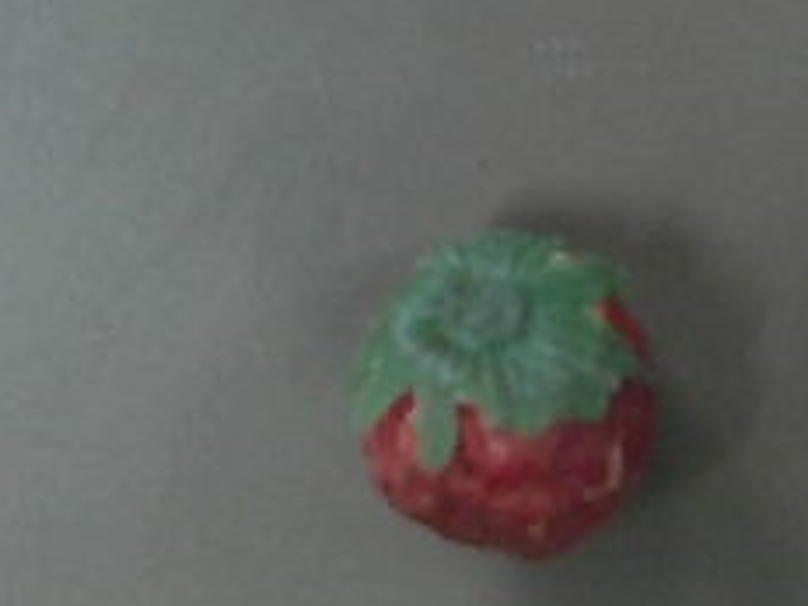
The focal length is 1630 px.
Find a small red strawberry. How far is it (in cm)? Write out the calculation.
Pixel: (508, 408)
Endpoints: (441, 530), (578, 257)
Span in the image = sqrt((578 - 441)**2 + (530 - 257)**2) = 305 px
True span ~ 3.0 cm
Depth = focal length * true span / span in the image = 1630 * 3.0 / 305 = 16.0 cm
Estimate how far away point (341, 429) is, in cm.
18.5
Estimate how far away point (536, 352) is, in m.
0.157
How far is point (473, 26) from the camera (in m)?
0.175
